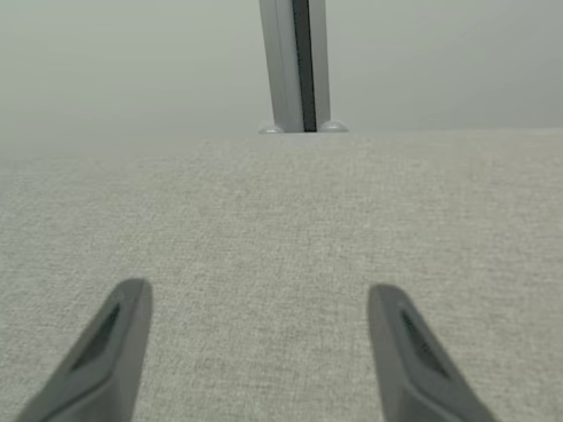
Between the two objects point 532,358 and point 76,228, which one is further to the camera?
point 76,228

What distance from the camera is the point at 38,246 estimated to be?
29.4cm

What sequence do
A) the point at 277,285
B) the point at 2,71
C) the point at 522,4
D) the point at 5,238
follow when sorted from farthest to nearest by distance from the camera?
1. the point at 2,71
2. the point at 522,4
3. the point at 5,238
4. the point at 277,285

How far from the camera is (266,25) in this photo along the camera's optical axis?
659mm

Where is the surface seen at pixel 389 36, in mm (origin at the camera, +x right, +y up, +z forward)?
(118, 191, 647)

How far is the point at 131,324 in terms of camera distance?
0.298ft

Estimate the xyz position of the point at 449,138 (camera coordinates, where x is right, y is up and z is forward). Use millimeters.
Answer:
(108, 46, 375)

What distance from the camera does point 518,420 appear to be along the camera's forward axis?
0.172m

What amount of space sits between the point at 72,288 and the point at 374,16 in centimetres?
49.6

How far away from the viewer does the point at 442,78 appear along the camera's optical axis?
2.169 feet

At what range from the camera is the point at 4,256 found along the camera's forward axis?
29.0 centimetres

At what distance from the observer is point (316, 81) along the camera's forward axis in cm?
68.5

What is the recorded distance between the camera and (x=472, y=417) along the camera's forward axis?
0.246 feet

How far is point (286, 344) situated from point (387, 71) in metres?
0.517

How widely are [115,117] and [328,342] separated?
60.5cm

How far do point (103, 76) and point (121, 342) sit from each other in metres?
0.684

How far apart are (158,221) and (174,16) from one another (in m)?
0.434

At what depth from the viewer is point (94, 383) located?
77 mm

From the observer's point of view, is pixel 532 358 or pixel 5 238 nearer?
pixel 532 358

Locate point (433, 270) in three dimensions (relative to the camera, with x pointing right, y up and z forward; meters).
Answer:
(0.064, -0.026, 0.240)

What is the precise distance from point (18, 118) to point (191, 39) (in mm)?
270

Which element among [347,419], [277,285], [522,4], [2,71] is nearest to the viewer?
[347,419]

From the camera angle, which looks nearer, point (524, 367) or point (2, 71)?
point (524, 367)
